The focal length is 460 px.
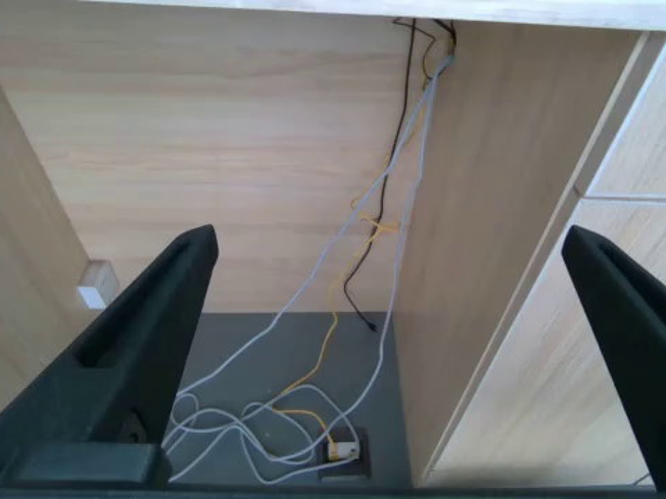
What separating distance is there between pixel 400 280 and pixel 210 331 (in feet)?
1.637

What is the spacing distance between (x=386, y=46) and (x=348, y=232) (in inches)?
16.23

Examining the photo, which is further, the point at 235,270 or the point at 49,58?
the point at 235,270

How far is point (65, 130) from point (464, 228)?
2.400ft

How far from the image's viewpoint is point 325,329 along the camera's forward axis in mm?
1210

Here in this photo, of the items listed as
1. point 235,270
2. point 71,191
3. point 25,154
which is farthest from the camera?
point 235,270

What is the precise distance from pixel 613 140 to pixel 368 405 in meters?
0.892

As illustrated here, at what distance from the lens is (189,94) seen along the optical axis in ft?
2.749

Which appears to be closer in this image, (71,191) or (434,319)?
(434,319)

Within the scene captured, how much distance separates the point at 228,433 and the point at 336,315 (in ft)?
1.260

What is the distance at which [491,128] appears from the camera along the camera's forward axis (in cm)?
55.8

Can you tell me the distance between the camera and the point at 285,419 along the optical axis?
3.495 feet

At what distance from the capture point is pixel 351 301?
4.010 ft

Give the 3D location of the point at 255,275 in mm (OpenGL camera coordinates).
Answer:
(-185, -65, -1158)

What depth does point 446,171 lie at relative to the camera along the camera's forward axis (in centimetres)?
74.2

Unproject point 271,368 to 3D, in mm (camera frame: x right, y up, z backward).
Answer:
(-147, -289, -1142)

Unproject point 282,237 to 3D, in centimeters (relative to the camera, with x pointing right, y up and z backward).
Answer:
(-11.1, 2.4, -106.8)

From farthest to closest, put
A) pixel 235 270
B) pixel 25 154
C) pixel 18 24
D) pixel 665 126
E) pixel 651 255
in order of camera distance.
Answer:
1. pixel 235 270
2. pixel 25 154
3. pixel 18 24
4. pixel 651 255
5. pixel 665 126

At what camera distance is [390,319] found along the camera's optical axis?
1228mm

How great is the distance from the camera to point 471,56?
637mm

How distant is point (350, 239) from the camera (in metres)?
1.068

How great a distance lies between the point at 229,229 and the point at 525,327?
0.723m

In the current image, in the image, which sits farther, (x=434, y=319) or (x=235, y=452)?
(x=235, y=452)
